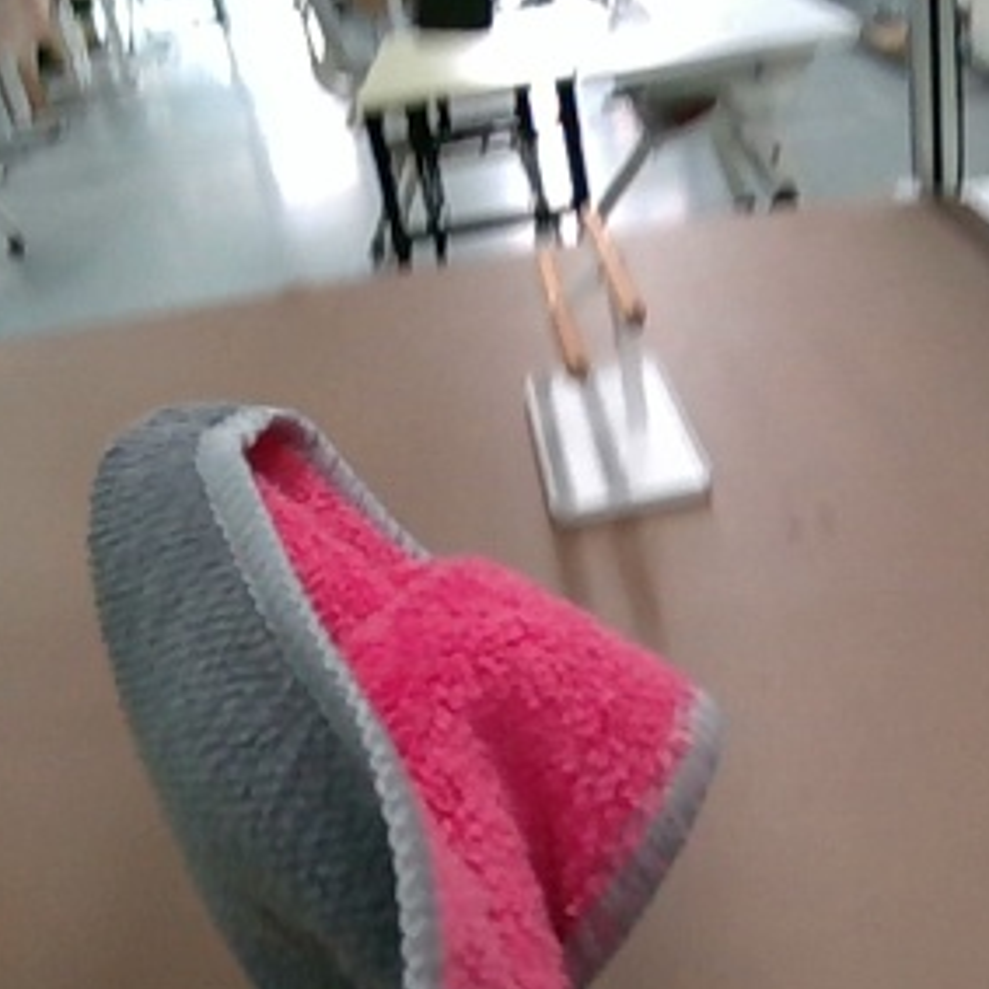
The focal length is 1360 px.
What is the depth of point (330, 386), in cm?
112.7
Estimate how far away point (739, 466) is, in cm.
90.5
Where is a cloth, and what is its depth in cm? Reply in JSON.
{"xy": [428, 781], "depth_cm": 14.5}
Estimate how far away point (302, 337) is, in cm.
125.1
